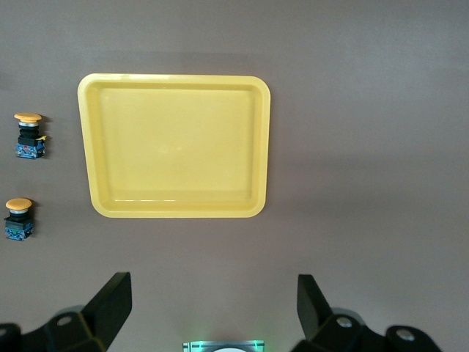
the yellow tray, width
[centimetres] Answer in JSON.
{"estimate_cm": 33.1}

